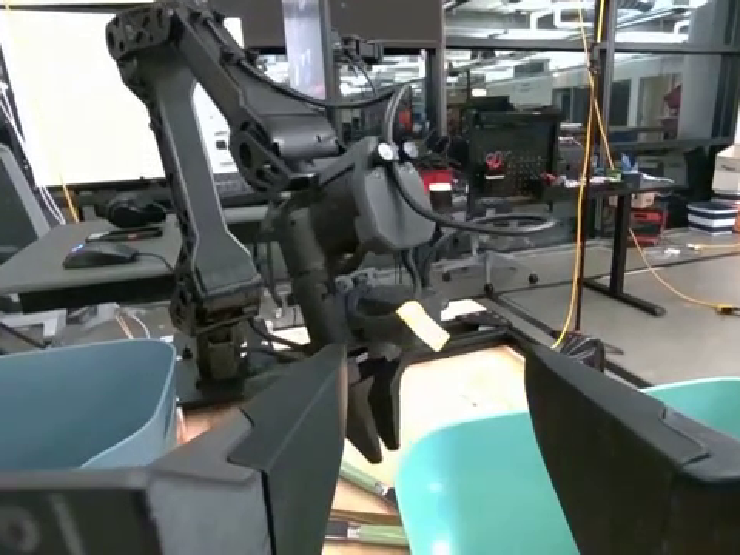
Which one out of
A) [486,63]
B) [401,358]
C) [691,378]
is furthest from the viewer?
[486,63]

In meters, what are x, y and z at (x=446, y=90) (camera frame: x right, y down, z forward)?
(0.544, -1.326, 3.504)

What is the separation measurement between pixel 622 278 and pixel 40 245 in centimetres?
309.0

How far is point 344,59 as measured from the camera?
1149mm

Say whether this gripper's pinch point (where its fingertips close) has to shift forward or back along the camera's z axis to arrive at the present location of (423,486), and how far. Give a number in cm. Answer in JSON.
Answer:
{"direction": "forward", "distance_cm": 17.5}

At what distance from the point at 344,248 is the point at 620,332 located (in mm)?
2707

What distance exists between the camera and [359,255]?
1.170 ft

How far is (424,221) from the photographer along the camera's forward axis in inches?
13.79

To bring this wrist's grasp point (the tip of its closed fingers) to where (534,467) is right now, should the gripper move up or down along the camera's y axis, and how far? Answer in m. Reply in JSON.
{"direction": "down", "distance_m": 0.105}

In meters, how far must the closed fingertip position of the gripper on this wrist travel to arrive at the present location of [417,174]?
0.261

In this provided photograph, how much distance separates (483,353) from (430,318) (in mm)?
310

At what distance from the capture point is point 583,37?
137.23 inches

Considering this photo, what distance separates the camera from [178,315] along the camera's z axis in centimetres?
55.5

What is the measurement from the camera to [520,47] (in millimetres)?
3609

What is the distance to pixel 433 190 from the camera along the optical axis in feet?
7.659

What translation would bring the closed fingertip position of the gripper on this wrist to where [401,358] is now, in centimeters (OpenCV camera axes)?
(0.9, 4.5, 28.6)

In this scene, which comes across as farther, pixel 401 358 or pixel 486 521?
pixel 401 358

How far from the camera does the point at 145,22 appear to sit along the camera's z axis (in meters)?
0.460

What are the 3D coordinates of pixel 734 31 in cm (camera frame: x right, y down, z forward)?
(317.3, -214.3, 413.5)

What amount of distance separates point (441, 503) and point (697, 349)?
2.676m

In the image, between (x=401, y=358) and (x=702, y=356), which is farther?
(x=702, y=356)

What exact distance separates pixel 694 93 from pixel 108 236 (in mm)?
4911

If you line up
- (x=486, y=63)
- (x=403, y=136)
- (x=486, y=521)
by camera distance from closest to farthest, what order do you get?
(x=486, y=521) < (x=403, y=136) < (x=486, y=63)

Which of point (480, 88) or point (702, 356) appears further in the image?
point (480, 88)

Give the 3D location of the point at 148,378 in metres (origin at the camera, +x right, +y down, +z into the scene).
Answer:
(-0.198, 0.091, 0.459)

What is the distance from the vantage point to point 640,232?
3934 mm

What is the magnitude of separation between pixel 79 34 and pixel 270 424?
3.176 metres
